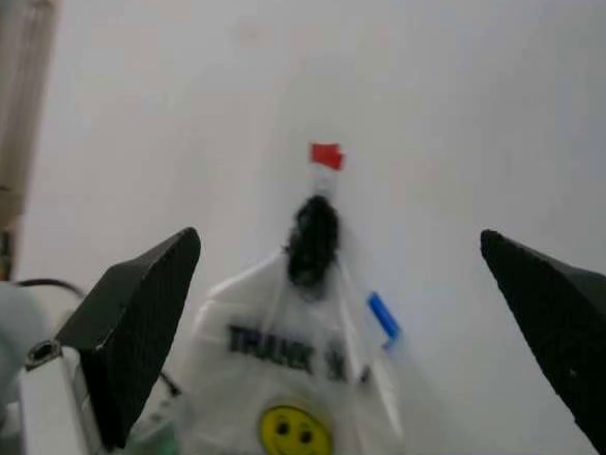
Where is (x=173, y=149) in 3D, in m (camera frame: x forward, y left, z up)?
(0.714, 0.275, 0.124)

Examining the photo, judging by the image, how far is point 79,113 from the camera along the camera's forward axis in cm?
86.5

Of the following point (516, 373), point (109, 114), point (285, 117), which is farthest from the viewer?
point (109, 114)

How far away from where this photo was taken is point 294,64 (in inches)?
24.43

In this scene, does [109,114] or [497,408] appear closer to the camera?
[497,408]

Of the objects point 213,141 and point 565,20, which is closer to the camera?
point 565,20

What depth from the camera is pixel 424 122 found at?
20.22 inches

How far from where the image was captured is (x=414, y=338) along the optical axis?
0.478m

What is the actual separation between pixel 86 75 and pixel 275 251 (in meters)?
0.679

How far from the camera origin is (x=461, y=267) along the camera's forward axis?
1.535 ft

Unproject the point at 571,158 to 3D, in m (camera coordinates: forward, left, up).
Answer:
(0.434, -0.348, 0.068)

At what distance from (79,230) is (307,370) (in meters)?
0.646

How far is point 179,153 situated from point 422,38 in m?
0.491

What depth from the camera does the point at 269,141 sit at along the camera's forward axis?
62.0cm

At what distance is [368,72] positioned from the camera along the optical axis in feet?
1.841

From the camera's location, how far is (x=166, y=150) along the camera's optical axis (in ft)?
2.369

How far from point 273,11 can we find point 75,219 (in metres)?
0.604
